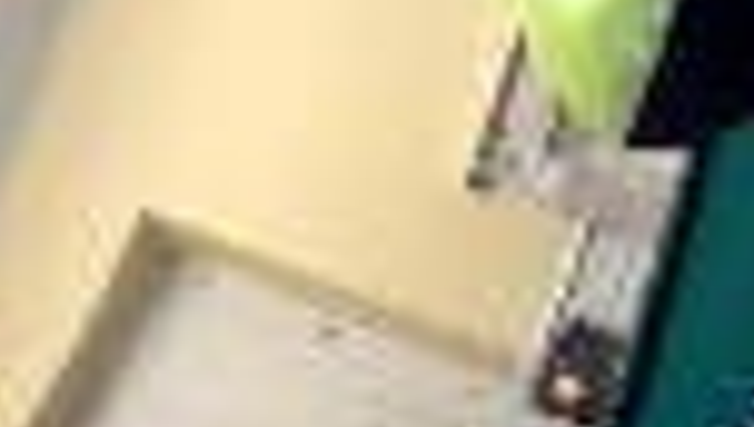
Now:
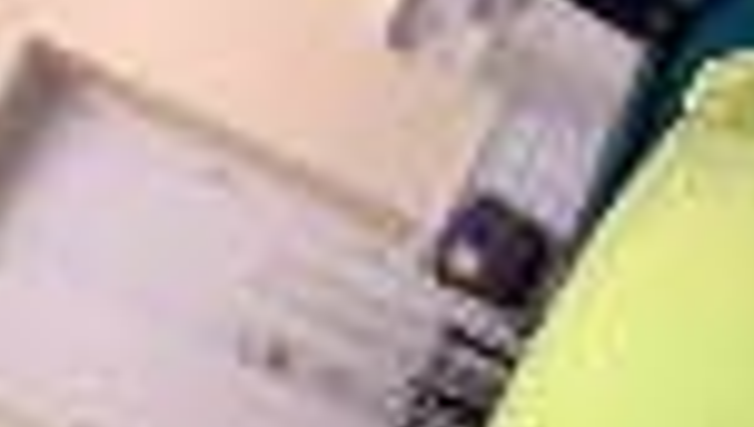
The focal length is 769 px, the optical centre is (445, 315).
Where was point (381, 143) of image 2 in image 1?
[472, 283]
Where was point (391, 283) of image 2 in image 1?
[496, 418]
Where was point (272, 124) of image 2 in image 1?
[371, 276]
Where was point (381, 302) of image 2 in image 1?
out of view
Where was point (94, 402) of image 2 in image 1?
out of view
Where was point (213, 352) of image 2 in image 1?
out of view
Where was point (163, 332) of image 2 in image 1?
out of view
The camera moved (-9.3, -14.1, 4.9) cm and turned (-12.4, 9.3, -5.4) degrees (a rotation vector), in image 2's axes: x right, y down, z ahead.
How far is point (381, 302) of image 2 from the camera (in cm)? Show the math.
In image 1: out of view, so can't triangulate
Depth by eye ≈ 343.9 cm
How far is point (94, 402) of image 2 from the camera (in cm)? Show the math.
In image 1: out of view, so can't triangulate
Depth by eye ≈ 303.0 cm
